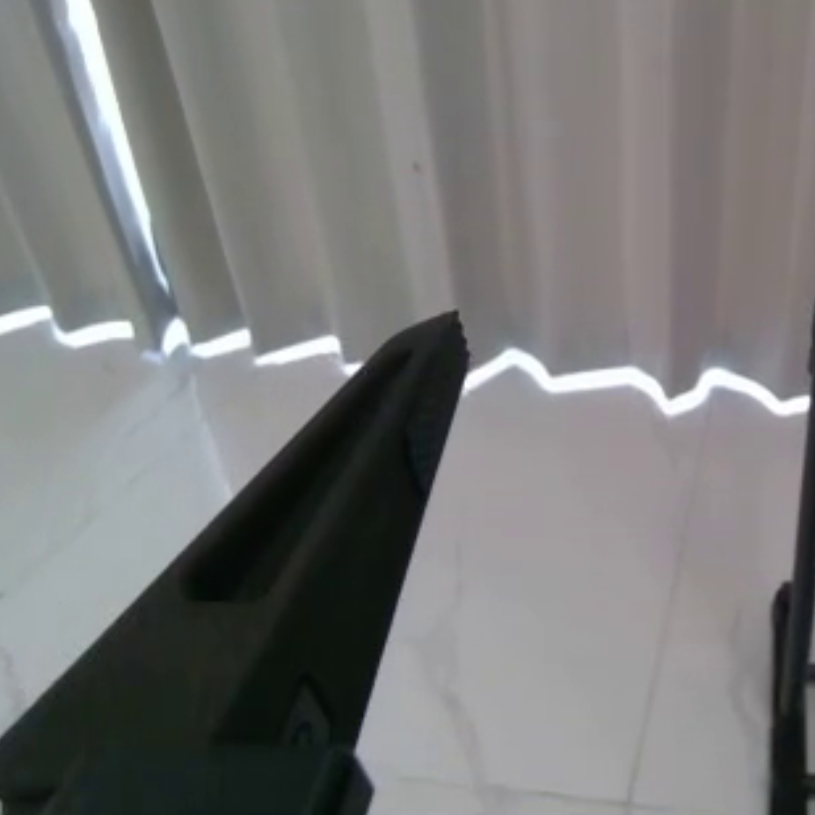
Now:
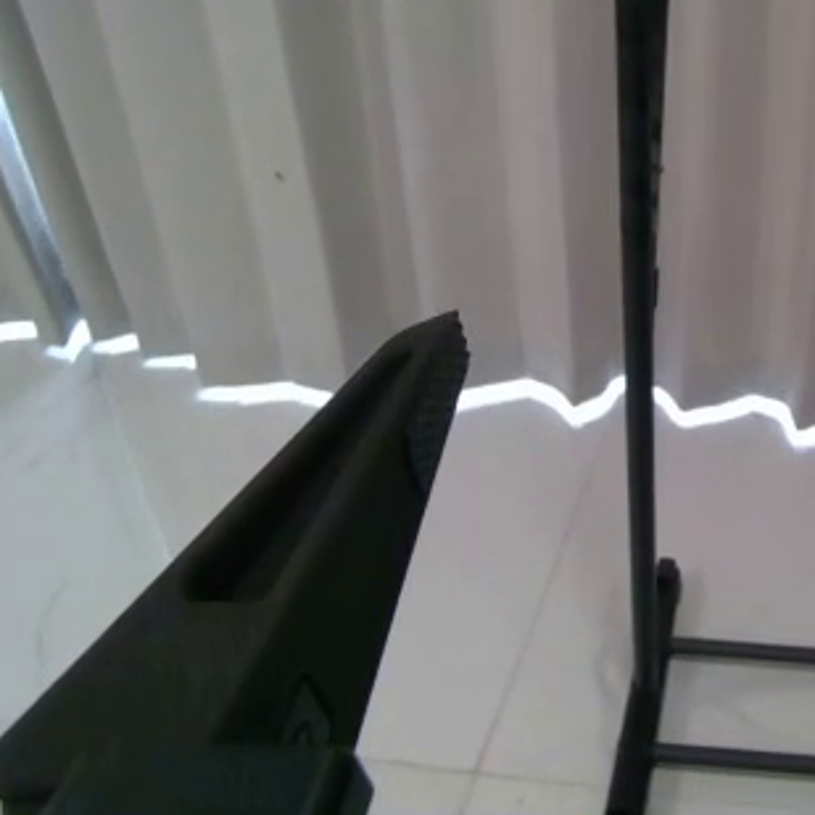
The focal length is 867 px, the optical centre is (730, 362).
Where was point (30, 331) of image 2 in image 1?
[128, 332]
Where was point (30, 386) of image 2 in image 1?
[130, 390]
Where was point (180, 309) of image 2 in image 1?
[281, 315]
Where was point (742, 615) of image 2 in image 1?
out of view
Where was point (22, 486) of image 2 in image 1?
[138, 493]
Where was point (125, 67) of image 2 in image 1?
[243, 74]
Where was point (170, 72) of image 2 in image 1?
[288, 79]
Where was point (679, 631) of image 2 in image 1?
[814, 657]
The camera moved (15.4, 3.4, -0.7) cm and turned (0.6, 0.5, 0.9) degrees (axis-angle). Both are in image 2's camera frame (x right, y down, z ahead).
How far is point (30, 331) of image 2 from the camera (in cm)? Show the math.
Same point in image 1: (128, 332)
Lens distortion: too large to triangulate
Depth by eye ≈ 147.3 cm
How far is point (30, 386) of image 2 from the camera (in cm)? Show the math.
Same point in image 1: (130, 390)
Lens distortion: too large to triangulate
Depth by eye ≈ 136.4 cm
